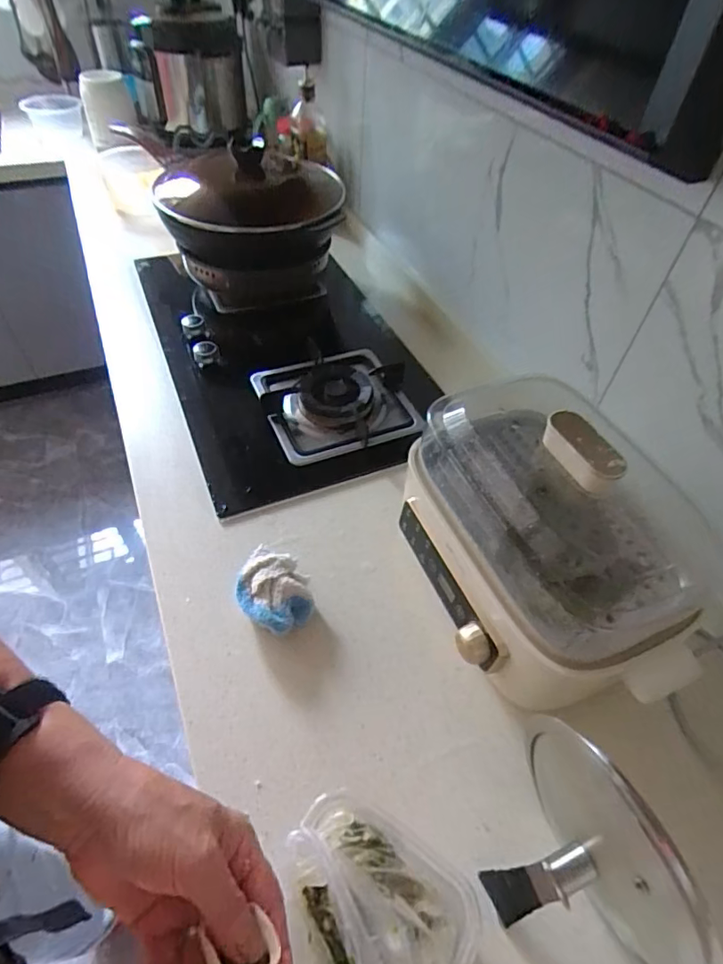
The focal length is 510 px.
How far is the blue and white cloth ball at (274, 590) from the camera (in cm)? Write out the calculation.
Opposite edges: (274, 552), (274, 634)
Physical size ≈ 9.4 cm
Size in pixels = 634 - 552 = 82 px
Distance = focal length * physical size / size in pixels = 510 * 9.4 / 82 = 58.5 cm
